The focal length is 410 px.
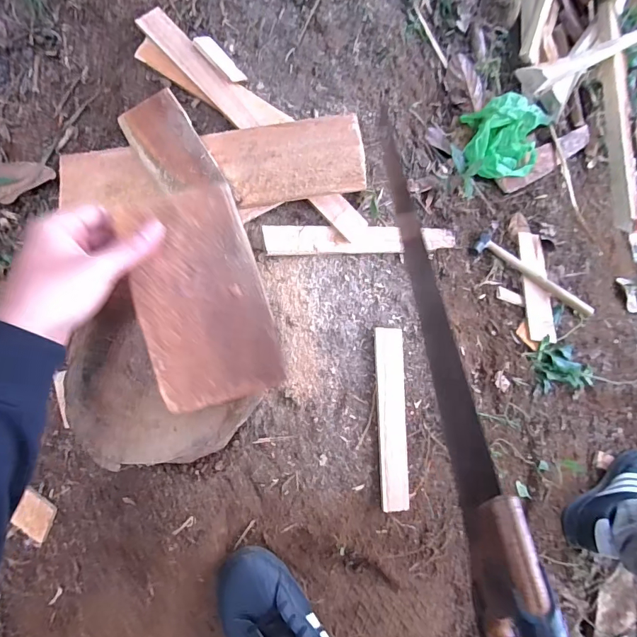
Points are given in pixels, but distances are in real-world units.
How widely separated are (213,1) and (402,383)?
1.918ft

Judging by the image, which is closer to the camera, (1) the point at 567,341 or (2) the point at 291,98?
(2) the point at 291,98

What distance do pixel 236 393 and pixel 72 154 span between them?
42.5 cm

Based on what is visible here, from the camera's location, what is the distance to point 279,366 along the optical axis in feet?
1.256

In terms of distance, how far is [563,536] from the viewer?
27.25 inches

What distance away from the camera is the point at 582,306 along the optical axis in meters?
0.723

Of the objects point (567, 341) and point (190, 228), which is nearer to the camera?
point (190, 228)

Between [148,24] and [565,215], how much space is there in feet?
2.615

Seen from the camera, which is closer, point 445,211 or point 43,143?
point 43,143

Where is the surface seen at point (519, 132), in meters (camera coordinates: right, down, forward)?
(0.375, -0.347, 0.761)

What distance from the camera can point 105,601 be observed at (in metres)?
0.509

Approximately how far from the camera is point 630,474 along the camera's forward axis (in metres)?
0.746

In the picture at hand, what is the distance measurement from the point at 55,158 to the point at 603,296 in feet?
3.210

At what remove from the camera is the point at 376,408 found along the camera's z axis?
56.0cm

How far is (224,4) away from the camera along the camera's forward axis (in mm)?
567

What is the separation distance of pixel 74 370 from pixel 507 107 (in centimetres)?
76.3

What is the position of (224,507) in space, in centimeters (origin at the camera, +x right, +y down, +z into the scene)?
(-11.8, 23.7, 51.8)

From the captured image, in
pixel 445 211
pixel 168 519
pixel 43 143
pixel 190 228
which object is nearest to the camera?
pixel 190 228

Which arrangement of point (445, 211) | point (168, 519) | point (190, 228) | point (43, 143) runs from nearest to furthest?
point (190, 228) < point (168, 519) < point (43, 143) < point (445, 211)

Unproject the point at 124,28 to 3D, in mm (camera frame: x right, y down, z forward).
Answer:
(-257, -384, 547)

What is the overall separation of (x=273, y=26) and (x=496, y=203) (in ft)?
1.625

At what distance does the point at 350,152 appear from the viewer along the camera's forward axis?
525 millimetres

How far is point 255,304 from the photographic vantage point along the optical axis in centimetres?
38.0
